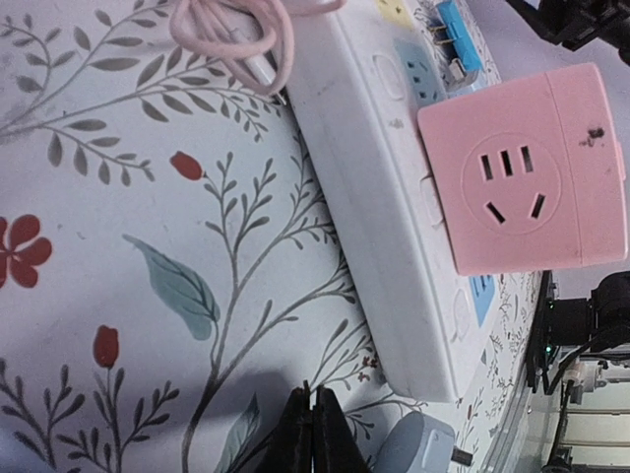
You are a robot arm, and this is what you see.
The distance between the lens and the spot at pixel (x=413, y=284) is 9.6 centimetres.
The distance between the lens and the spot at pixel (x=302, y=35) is 8.8 centimetres.
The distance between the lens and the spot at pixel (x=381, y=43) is 9.7 centimetres.
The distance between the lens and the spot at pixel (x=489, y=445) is 21.3 centimetres.
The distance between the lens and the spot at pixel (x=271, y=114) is 10.5 centimetres.
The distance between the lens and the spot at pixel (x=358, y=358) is 11.7 centimetres.
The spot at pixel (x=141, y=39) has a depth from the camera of 7.5 centimetres.
